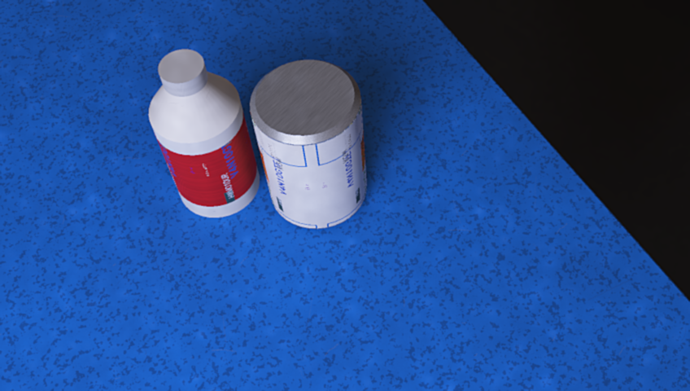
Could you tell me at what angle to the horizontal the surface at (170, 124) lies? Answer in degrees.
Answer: 55
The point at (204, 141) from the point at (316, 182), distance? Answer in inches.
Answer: 3.1
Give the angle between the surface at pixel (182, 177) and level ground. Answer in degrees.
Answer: 90
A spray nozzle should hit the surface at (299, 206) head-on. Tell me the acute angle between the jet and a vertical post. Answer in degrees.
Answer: 90
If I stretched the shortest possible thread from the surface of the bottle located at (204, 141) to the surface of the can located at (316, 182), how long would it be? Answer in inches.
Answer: 0.4
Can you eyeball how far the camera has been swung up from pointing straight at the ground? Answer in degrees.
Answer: 34
